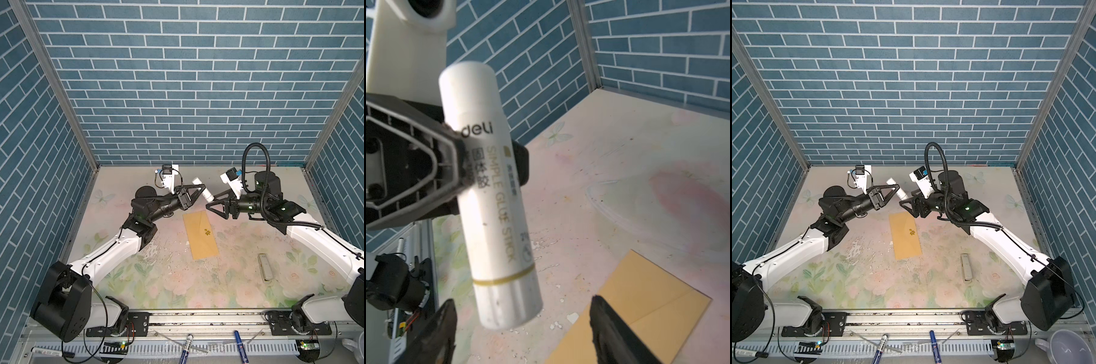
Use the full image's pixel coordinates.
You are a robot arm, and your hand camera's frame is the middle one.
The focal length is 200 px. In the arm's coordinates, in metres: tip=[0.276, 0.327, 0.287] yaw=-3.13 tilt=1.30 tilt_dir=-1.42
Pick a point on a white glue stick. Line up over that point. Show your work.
White glue stick: at (492, 202)
Going straight down, the gripper lands at: (518, 308)
Gap right in the picture: about 0.014 m, ignoring height (the point only appears left of the landing spot because of the viewpoint)
Gap up in the picture: about 0.016 m
Picture right, in the arm's axes = (cos(yaw), sin(yaw)) = (cos(-3.13), sin(-3.13)) = (-1.000, -0.012)
Picture up, in the arm's axes = (-sin(yaw), cos(yaw)) = (0.012, -1.000)
Move = gap right * picture right + gap up * picture up = 0.014 * (-1.000, -0.012) + 0.016 * (0.012, -1.000) = (-0.014, -0.016) m
New position = tip + move = (0.276, 0.327) + (-0.014, -0.016) = (0.262, 0.311) m
Distance to move = sqrt((-0.014)^2 + (-0.016)^2) = 0.021 m
Already lined up (within 0.02 m)? 0.021 >= 0.02, so no
